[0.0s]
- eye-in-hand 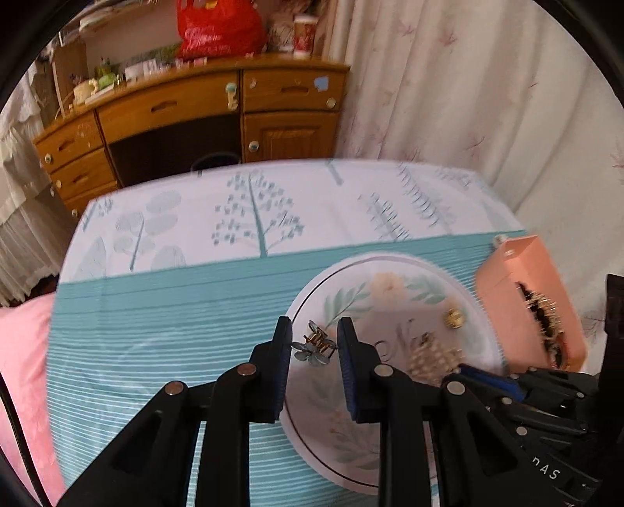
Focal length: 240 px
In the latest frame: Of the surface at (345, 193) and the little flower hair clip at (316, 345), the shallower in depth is the little flower hair clip at (316, 345).
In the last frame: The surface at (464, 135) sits 390 mm from the camera.
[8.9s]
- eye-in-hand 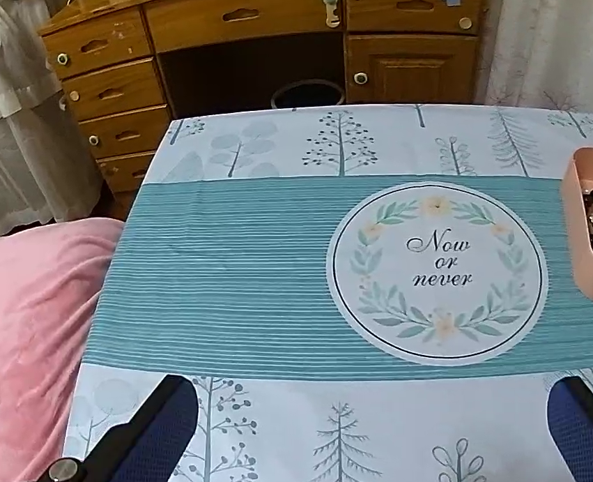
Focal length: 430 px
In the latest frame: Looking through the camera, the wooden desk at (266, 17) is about 930 mm away.
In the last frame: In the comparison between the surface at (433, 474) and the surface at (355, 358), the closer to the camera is the surface at (433, 474).
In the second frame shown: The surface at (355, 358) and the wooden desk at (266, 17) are 879 mm apart.
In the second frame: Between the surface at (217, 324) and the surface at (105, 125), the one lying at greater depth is the surface at (105, 125).
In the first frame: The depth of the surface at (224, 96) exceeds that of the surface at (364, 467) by 443 mm.
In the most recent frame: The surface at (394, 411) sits 291 mm from the camera.
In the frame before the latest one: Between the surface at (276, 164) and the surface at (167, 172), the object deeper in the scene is the surface at (167, 172).
